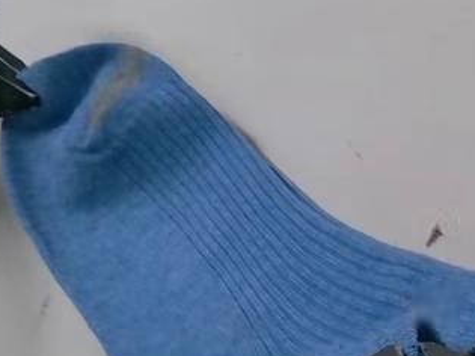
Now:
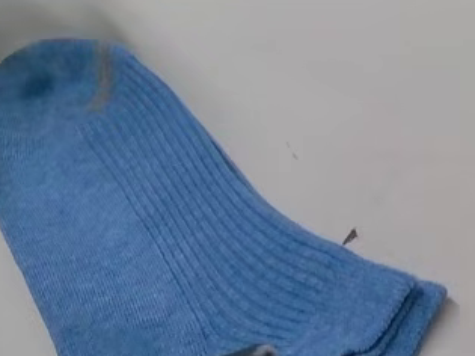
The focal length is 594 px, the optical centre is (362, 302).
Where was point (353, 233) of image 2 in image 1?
[437, 231]
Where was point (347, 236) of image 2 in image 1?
[430, 236]
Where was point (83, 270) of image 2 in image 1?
[153, 321]
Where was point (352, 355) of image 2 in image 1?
out of view
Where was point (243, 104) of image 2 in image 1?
[294, 117]
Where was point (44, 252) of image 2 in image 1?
[114, 308]
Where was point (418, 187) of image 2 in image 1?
out of view
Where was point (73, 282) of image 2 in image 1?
[144, 336]
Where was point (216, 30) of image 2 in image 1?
[257, 46]
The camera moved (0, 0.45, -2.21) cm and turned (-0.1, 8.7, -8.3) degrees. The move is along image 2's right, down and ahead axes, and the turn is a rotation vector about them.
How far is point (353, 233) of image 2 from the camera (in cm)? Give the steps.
Match in image 1: (437, 231)
Lens distortion: small
Corrected for the turn = (437, 231) rotated by (0.1, -8.7, 8.3) degrees = (356, 236)
Shift in x = 356 - 353 = 3 px, too small to triangulate
Estimated depth ≈ 18.2 cm
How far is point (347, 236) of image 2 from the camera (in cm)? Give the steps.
Match in image 1: (430, 236)
Lens distortion: small
Corrected for the turn = (430, 236) rotated by (0.1, -8.7, 8.3) degrees = (349, 239)
Shift in y = 239 - 236 = 3 px, too small to triangulate
Estimated depth ≈ 18.2 cm
